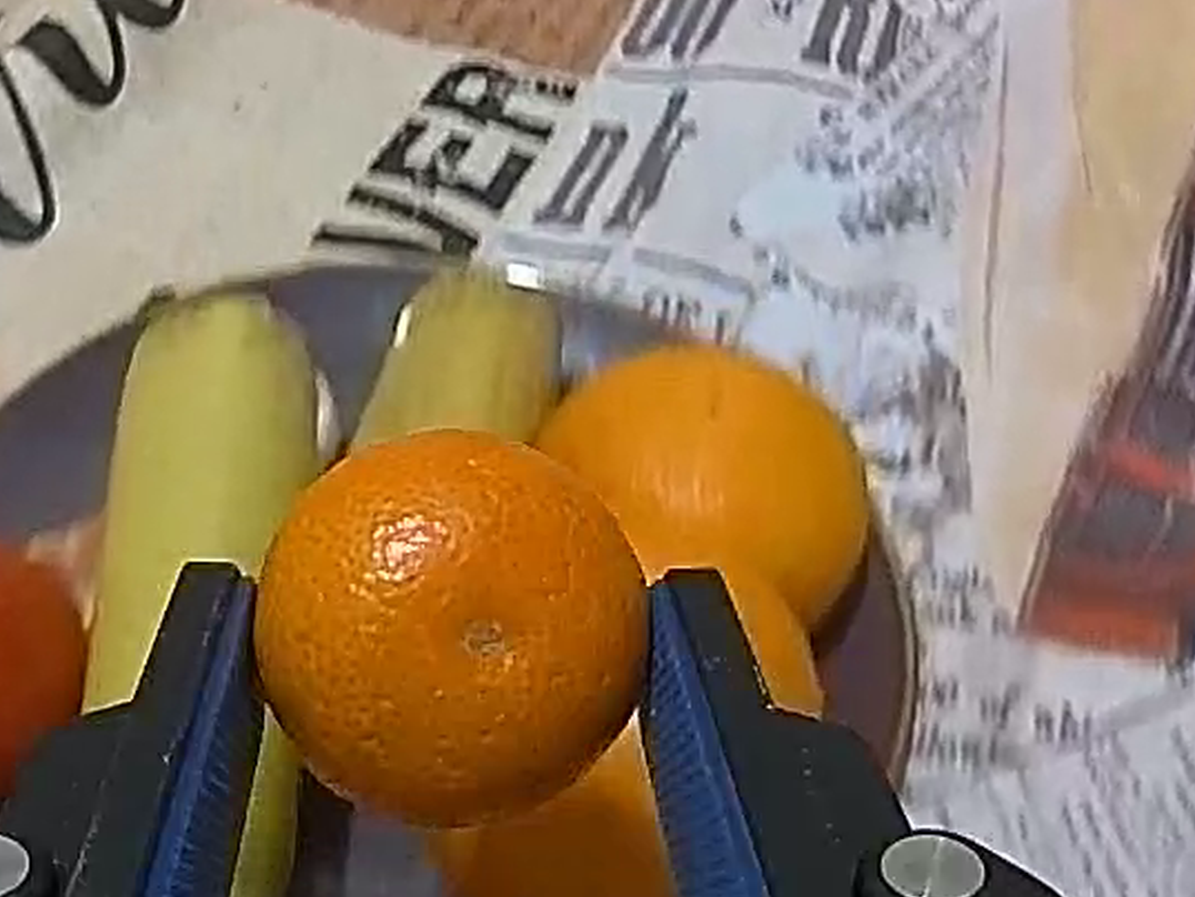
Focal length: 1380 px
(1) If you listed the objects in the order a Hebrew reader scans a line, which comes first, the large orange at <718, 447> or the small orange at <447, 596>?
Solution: The large orange.
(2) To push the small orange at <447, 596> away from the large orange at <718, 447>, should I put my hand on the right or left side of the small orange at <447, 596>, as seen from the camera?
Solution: Right.
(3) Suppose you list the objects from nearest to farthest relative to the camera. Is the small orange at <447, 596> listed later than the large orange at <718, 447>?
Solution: No.
